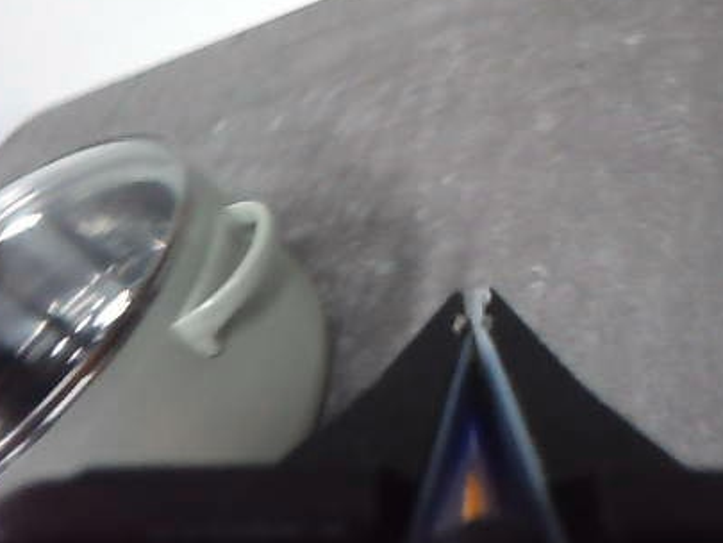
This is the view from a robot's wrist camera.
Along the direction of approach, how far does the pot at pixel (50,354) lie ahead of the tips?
28.8 centimeters
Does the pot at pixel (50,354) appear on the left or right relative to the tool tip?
Left
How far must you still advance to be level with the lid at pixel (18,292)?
29.5 centimeters
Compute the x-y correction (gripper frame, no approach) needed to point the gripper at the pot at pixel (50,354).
Left 24.9 centimeters and down 20.9 centimeters
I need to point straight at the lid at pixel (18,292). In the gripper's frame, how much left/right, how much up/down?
Left 26.4 centimeters and down 17.1 centimeters
